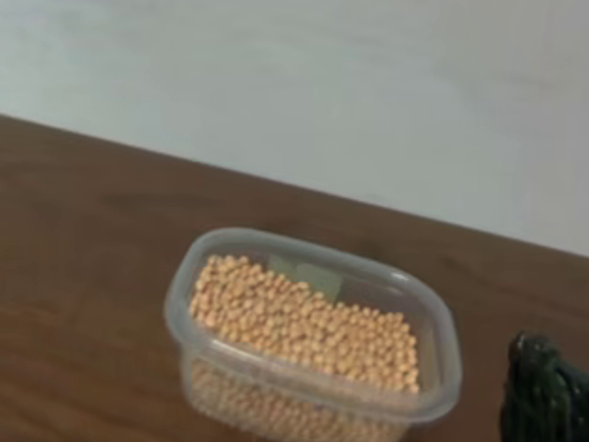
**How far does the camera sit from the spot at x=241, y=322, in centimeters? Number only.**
35.2

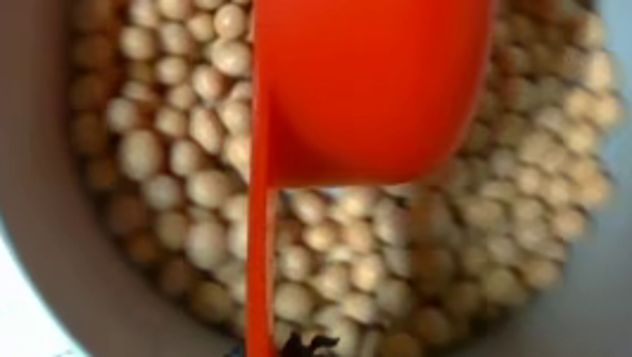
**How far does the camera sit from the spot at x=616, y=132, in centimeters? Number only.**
14.3

